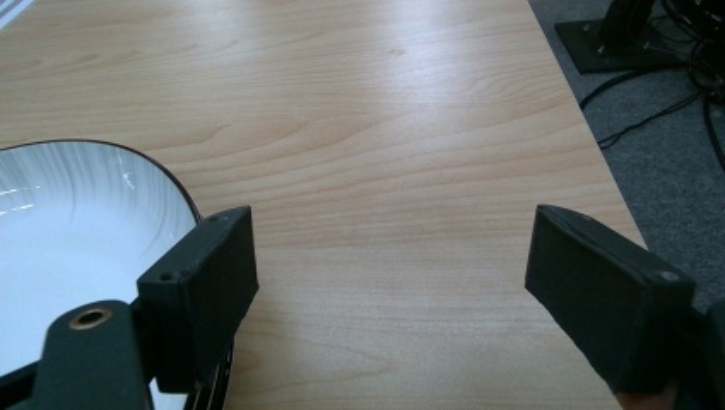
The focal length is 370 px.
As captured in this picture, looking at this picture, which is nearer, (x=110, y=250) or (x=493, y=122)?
(x=110, y=250)

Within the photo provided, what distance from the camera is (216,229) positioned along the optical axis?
0.08m

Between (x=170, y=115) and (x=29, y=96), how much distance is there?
12.6cm

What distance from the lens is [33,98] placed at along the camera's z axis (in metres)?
0.27

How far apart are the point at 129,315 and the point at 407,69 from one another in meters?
0.21

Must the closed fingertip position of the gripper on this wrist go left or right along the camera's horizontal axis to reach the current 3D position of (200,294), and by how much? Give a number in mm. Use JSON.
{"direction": "left", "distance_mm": 38}

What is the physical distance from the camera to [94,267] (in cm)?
15.5

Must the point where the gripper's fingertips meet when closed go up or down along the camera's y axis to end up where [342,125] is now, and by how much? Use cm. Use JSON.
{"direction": "up", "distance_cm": 5.1}

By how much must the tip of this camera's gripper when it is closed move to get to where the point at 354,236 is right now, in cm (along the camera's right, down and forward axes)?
(-1.2, 0.8, 5.4)

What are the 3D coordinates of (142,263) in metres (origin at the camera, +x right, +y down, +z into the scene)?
(-0.090, 0.024, 0.151)

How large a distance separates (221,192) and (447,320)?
0.13 m

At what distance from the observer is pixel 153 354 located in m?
0.06

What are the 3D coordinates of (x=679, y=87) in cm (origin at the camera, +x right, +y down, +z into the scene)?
(101.3, -37.2, 117.5)

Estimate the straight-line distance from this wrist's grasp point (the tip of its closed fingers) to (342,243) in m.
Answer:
0.06

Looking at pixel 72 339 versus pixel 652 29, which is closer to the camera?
pixel 72 339

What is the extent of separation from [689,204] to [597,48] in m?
0.65

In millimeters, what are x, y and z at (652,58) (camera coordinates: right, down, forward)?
(966, -485, 1226)

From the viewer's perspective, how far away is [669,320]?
2.41 inches

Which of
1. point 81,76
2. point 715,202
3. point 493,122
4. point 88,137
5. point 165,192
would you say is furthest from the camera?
point 715,202

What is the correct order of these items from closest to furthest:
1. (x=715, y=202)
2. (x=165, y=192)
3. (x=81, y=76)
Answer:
(x=165, y=192) → (x=81, y=76) → (x=715, y=202)

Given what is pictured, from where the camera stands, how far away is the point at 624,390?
0.07 m

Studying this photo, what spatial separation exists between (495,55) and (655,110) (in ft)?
4.05

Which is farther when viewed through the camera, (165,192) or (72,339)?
(165,192)

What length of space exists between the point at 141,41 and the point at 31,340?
0.25 m

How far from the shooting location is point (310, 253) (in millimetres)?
163

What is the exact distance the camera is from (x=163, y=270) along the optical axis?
0.07 m

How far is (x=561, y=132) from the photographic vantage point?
0.616 feet
